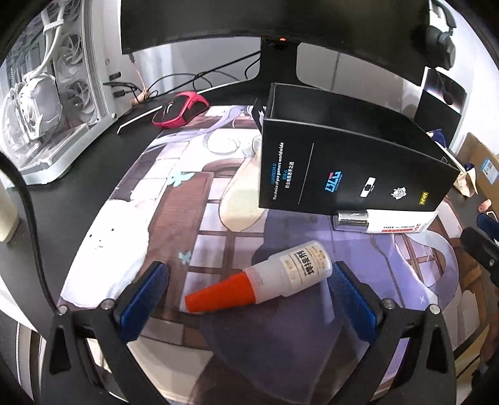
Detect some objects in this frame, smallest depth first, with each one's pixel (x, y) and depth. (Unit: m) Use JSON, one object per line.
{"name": "glue bottle with red cap", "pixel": [288, 272], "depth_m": 0.096}
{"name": "white tube", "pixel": [289, 272], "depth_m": 0.096}
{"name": "black cardboard box", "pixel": [323, 152], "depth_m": 0.105}
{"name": "white tube", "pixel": [368, 221], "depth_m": 0.122}
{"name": "printed desk mat", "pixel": [188, 203], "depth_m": 0.155}
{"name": "red computer mouse", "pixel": [185, 105], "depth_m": 0.246}

